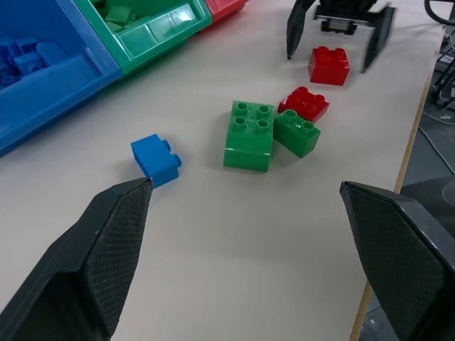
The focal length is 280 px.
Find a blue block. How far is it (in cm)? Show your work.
Position in the image: (157, 158)
Edges: (140, 167), (170, 152)
Size in the image = sqrt((170 - 140)^2 + (167 - 152)^2) = 34 px
Real size: about 2.2 cm
Distance = focal length * real size / size in the image = 280 * 2.2 / 34 = 18.1 cm
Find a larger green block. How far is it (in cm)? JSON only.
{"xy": [249, 135], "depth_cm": 19.4}
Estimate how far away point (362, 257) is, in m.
0.09
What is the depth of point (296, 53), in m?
0.29
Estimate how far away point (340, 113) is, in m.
0.23
